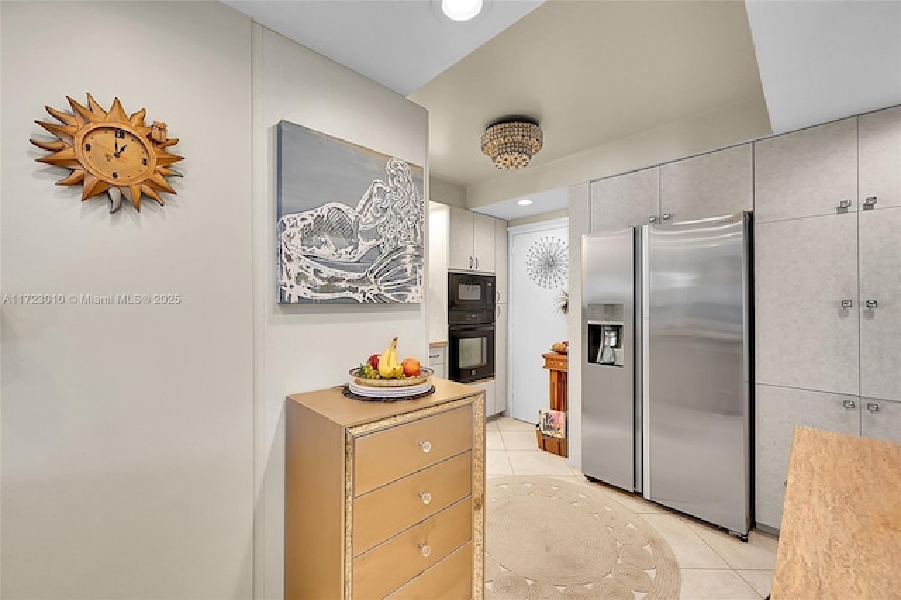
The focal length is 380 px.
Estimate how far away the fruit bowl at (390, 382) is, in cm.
144.8
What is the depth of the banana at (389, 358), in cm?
150.0
